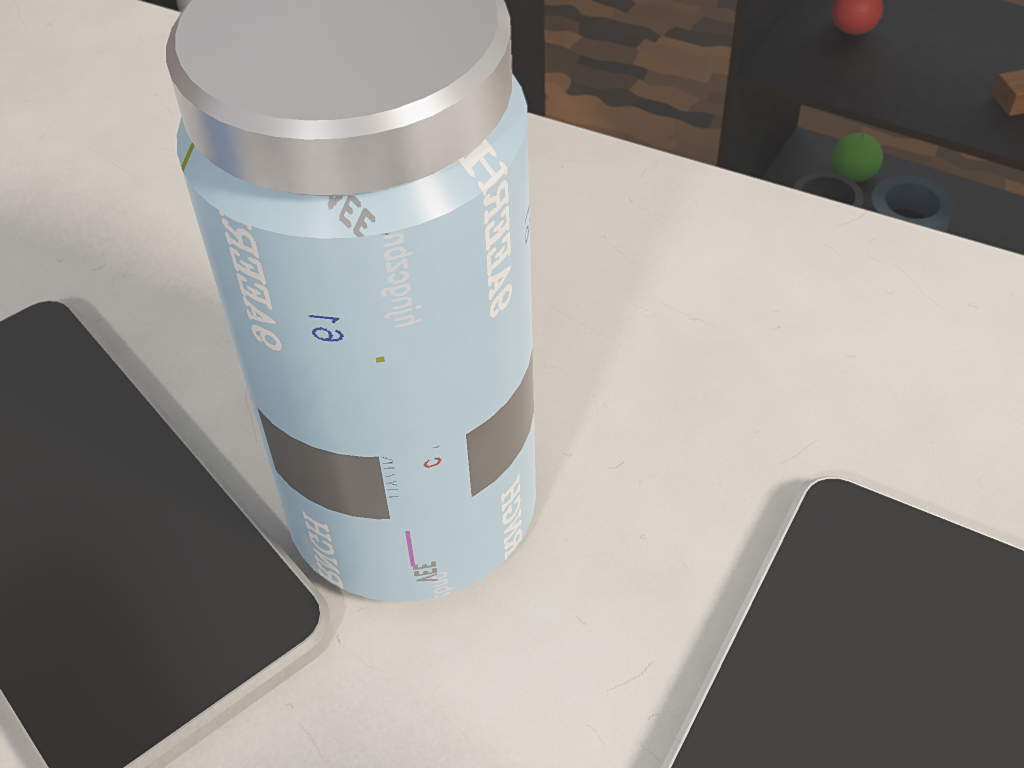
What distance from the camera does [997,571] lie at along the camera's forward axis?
282mm

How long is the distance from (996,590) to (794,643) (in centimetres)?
5.0

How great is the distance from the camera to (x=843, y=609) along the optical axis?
27.6 cm

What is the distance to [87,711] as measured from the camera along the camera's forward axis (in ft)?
0.87

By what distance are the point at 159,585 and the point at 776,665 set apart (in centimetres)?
14.3

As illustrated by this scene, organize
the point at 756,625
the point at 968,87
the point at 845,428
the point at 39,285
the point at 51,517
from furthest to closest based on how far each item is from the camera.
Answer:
the point at 968,87
the point at 39,285
the point at 845,428
the point at 51,517
the point at 756,625

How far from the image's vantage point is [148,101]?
0.42 meters

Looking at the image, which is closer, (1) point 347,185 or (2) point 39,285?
(1) point 347,185

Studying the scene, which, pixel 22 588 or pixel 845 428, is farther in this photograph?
pixel 845 428

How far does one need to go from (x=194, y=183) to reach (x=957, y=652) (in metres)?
0.19

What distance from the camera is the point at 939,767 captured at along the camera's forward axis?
0.826 feet

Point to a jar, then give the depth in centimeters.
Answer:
(372, 271), 20.3 centimeters

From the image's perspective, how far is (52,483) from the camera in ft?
1.00

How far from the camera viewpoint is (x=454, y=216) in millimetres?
202

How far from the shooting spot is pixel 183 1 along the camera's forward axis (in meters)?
1.65

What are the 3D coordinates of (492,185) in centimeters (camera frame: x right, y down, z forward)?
(-0.3, -3.3, 20.5)

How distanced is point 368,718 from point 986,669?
136mm

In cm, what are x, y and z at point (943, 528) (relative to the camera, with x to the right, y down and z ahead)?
(10.3, 3.4, 29.0)
